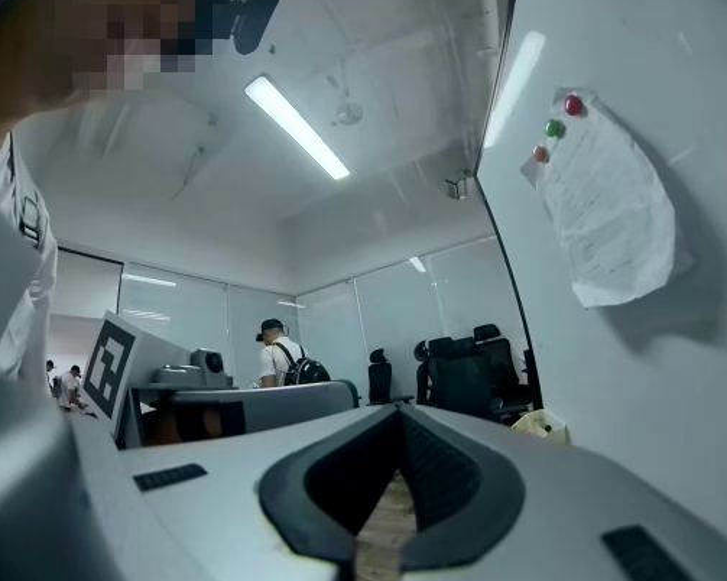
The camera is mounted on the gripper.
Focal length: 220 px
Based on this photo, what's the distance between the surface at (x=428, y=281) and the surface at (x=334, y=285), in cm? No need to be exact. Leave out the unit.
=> 143
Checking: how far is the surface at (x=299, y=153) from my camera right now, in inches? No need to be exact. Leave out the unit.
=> 96
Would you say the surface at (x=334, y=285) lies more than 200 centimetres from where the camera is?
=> Yes.
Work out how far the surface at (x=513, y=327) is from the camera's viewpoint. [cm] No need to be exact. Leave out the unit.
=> 219
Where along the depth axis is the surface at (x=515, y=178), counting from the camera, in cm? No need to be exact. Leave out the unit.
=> 37
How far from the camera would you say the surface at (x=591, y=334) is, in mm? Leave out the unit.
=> 226
